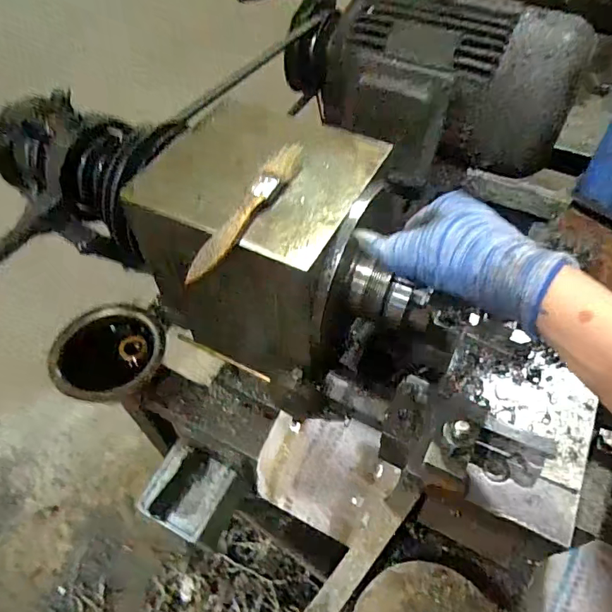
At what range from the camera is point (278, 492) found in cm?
56.1

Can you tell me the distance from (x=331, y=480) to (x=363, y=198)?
0.319 meters

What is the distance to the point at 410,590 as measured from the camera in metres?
0.326

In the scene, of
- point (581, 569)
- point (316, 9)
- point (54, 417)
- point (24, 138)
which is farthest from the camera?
point (54, 417)

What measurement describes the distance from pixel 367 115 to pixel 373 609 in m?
0.498

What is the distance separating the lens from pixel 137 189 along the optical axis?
37.7cm

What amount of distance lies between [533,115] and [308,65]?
315 millimetres

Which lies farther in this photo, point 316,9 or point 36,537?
point 36,537

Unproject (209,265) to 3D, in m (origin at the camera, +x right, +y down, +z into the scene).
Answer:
(-0.065, -0.027, 0.326)

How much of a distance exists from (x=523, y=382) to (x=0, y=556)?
1309 mm

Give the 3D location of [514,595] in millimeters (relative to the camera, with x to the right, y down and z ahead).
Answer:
(150, 208, 346)

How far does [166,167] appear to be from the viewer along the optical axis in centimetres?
39.9

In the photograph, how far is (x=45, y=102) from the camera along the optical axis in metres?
0.475

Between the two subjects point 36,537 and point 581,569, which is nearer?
point 581,569

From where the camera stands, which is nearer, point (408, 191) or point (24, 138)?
point (24, 138)

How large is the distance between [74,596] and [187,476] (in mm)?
786

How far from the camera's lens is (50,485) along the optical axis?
1.260 metres

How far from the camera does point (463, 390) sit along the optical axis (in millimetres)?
382

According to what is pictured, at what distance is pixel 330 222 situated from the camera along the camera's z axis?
0.359m

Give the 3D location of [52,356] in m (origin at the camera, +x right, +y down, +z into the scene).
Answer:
(-0.305, 0.061, 0.580)

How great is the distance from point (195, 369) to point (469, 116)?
17.91 inches

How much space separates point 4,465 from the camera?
136.9cm

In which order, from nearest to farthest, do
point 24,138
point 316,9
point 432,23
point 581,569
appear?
point 581,569 → point 24,138 → point 432,23 → point 316,9
